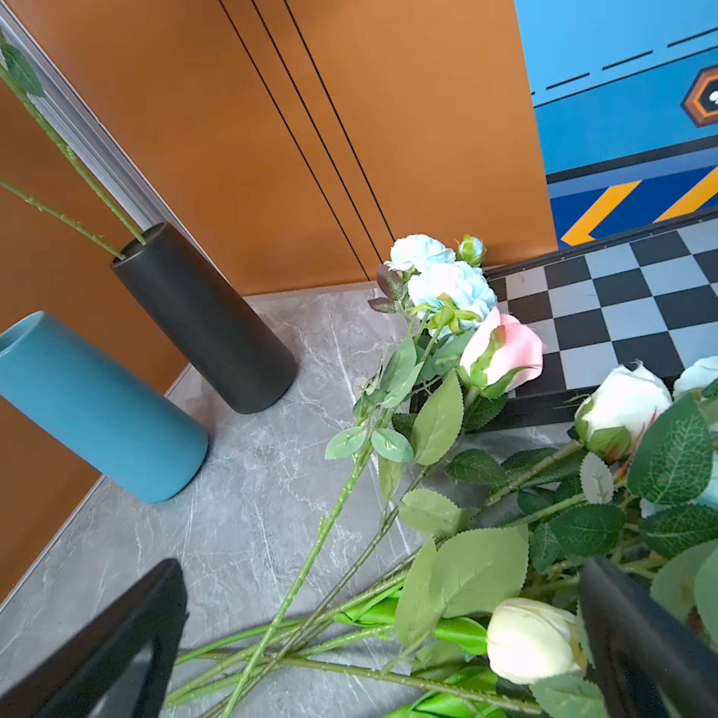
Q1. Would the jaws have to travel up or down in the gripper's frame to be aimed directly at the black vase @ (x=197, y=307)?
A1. Down.

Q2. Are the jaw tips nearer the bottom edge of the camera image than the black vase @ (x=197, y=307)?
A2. Yes.

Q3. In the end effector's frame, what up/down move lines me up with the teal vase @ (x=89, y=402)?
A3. Down 4.9 in.

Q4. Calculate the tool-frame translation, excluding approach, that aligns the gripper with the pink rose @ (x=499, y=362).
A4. Right 3.2 in, down 1.7 in.

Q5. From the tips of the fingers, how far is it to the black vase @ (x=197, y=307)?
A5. 14.7 in.

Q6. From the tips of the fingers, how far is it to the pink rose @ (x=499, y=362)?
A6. 8.1 in.

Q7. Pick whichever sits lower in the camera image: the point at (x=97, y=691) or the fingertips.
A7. The point at (x=97, y=691).

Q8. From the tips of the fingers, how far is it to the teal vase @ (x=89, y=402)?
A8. 15.7 in.

